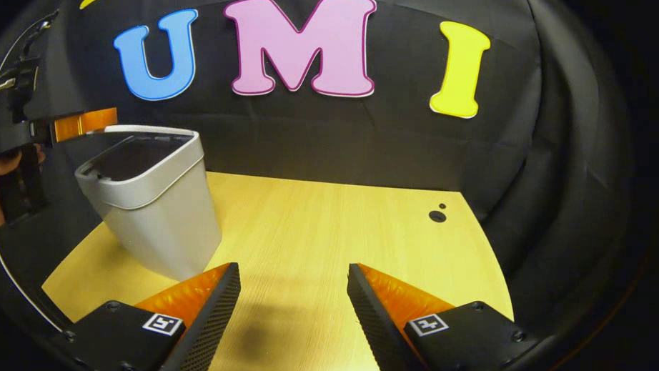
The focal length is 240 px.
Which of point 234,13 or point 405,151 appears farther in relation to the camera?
point 405,151

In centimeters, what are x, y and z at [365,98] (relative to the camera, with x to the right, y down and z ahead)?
(9.4, -23.3, 50.7)

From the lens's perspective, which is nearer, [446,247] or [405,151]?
[446,247]

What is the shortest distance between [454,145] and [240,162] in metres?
0.650

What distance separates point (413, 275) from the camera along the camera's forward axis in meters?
0.437

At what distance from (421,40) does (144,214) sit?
2.150 ft

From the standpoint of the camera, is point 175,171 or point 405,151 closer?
point 175,171

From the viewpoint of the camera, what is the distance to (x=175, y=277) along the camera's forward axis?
1.118ft

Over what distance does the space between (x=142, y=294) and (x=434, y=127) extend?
82.6 cm

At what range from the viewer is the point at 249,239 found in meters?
0.490

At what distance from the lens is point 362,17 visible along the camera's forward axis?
14.28 inches

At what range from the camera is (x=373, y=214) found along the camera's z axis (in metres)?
0.608

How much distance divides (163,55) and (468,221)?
1.019 m

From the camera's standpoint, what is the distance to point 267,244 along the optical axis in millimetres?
482

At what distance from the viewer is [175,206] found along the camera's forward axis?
288mm

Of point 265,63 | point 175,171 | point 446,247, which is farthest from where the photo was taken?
point 446,247

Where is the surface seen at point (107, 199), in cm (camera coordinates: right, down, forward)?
(-30.5, 2.7, 20.4)

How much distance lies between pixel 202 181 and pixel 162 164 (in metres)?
0.122

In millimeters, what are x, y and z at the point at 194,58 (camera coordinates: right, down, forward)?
(-323, -367, 412)

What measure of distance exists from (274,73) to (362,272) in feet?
1.660

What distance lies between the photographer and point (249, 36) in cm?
39.0

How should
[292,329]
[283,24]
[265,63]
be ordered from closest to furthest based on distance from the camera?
1. [292,329]
2. [283,24]
3. [265,63]

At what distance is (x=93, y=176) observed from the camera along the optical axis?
0.182 metres
